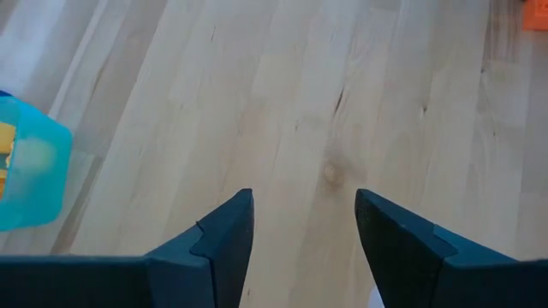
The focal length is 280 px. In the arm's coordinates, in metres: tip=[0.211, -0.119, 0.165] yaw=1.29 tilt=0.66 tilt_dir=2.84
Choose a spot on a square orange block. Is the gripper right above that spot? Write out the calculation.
Square orange block: pixel (535, 22)
Where the gripper would land: (285, 229)
Gap right in the picture ≈ 0.270 m
Gap up in the picture ≈ 0.212 m
Picture right, in the arm's axes = (cos(yaw), sin(yaw)) = (cos(1.29), sin(1.29)) = (0.277, 0.961)
Picture up, in the arm's axes = (-sin(yaw), cos(yaw)) = (-0.961, 0.277)
Move = gap right × picture right + gap up × picture up = 0.270 × (0.277, 0.961) + 0.212 × (-0.961, 0.277) = (-0.129, 0.318) m
New position = tip + move = (0.211, -0.119) + (-0.129, 0.318) = (0.082, 0.199) m
Distance to move = √((-0.129)² + 0.318²) = 0.343 m
Lined up (within 0.02 m)? 0.343 ≥ 0.02, so no
